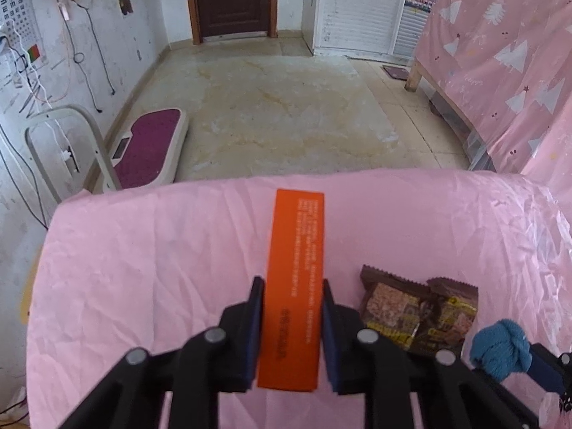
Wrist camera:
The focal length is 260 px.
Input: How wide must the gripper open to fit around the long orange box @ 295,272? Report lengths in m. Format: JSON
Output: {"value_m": 0.023}
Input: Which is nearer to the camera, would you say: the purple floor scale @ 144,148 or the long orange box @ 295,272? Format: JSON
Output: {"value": "long orange box"}
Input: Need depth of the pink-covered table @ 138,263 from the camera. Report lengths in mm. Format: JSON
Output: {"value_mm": 151}
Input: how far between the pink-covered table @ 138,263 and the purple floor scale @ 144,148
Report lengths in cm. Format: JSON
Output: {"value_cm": 118.2}
